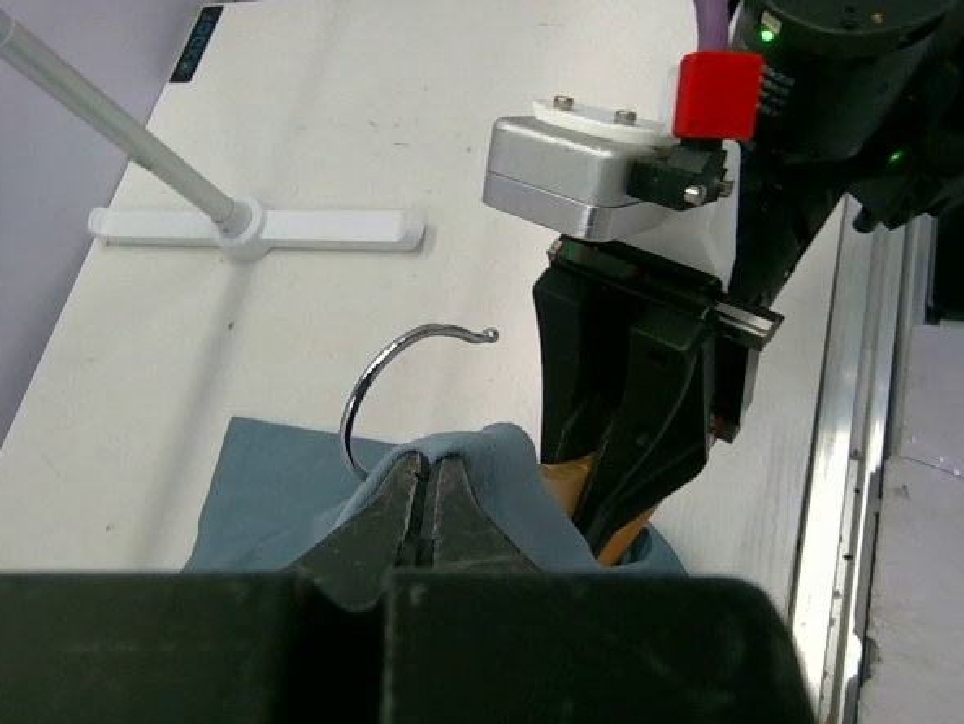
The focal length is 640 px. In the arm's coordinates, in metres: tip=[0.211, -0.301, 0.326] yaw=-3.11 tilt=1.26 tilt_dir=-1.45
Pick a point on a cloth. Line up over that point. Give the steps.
Cloth: at (283, 488)
Going straight down, the gripper lands at: (585, 581)
Gap right in the image ≈ -0.236 m
Gap up in the image ≈ 0.077 m
Image right, in the arm's axes = (cos(yaw), sin(yaw)) = (cos(-3.11), sin(-3.11)) = (-1.000, -0.032)
Image up, in the arm's axes = (-sin(yaw), cos(yaw)) = (0.032, -1.000)
Move = gap right × image right + gap up × image up = -0.236 × (-1.000, -0.032) + 0.077 × (0.032, -1.000) = (0.238, -0.069) m
New position = tip + move = (0.211, -0.301) + (0.238, -0.069) = (0.449, -0.370) m
Length of the move = √(0.238² + (-0.069)²) = 0.248 m
Lined up before the move (within 0.02 m)? 0.248 ≥ 0.02, so no
